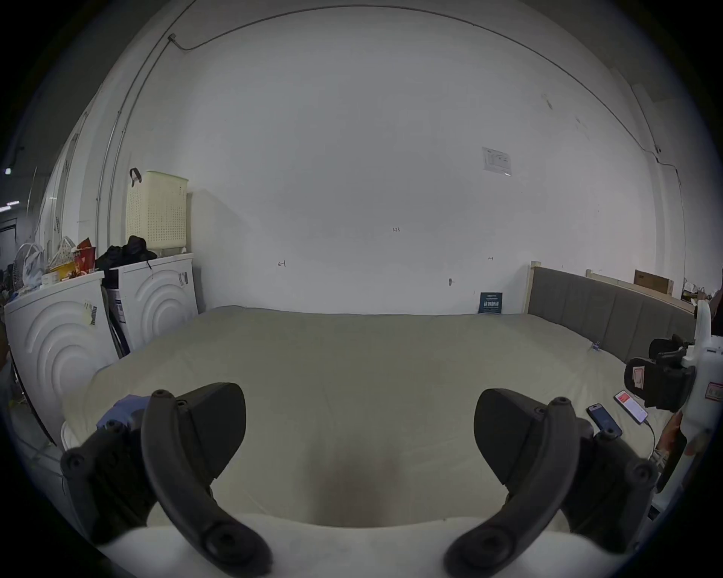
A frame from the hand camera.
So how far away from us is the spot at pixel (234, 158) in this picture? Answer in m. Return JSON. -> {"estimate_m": 1.010}
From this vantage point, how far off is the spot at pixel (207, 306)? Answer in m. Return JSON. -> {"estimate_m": 1.229}
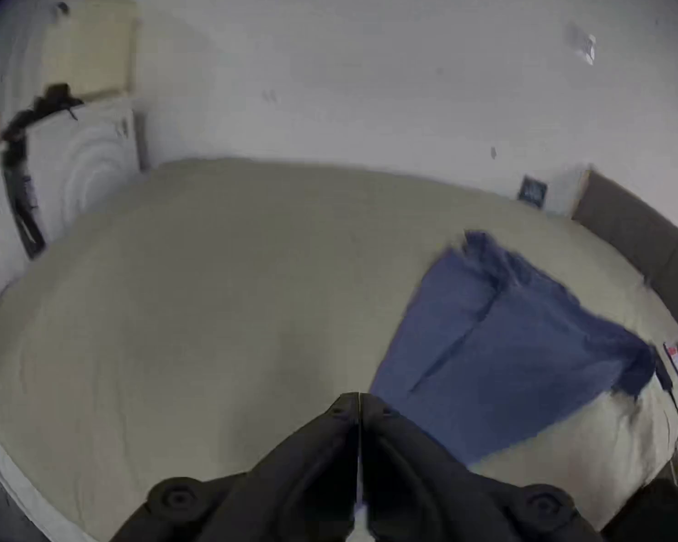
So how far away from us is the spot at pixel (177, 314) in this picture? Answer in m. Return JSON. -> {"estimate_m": 0.286}
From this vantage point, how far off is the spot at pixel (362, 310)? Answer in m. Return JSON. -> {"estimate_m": 0.323}
